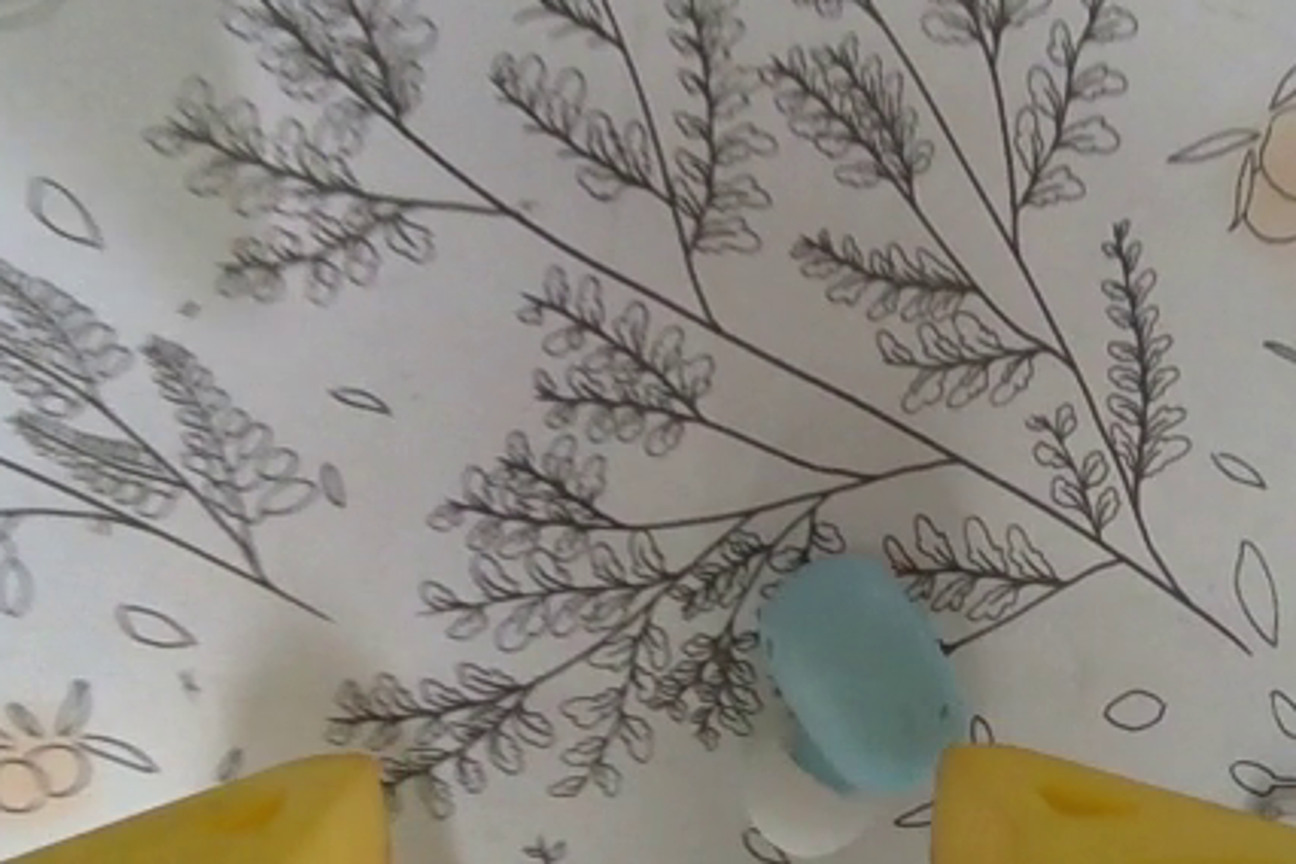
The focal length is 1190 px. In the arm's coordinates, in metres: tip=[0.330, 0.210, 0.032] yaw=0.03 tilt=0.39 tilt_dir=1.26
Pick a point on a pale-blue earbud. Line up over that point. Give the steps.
Pale-blue earbud: pixel (853, 679)
Spot straight below the gripper: (632, 720)
Error right in the picture ~ 0.020 m
Error up in the picture ~ 0.004 m
Picture right, in the arm's axes = (cos(yaw), sin(yaw)) = (cos(0.03), sin(0.03)) = (1.000, 0.030)
Picture up, in the arm's axes = (-sin(yaw), cos(yaw)) = (-0.030, 1.000)
Move = error right * picture right + error up * picture up = 0.020 * (1.000, 0.030) + 0.004 * (-0.030, 1.000) = (0.020, 0.005) m
New position = tip + move = (0.330, 0.210) + (0.020, 0.005) = (0.350, 0.215) m
Length of the move = sqrt(0.020**2 + 0.005**2) = 0.021 m
Lined up to begin with (within 0.02 m)? 0.021 >= 0.02, so no
